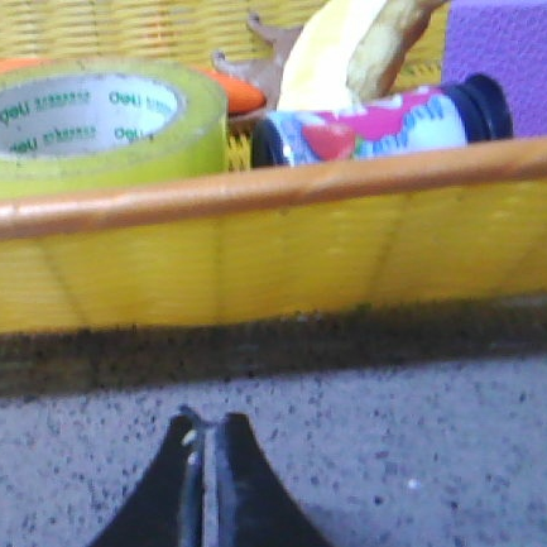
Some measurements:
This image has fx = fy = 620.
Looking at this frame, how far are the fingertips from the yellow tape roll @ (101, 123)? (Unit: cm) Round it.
Around 18 cm
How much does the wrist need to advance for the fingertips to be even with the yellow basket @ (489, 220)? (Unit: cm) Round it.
Around 5 cm
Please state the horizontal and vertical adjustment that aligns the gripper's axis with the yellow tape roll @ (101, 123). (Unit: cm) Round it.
4 cm to the left / 4 cm up
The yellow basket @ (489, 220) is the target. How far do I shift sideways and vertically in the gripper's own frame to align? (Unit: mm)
71 mm to the right / 33 mm up
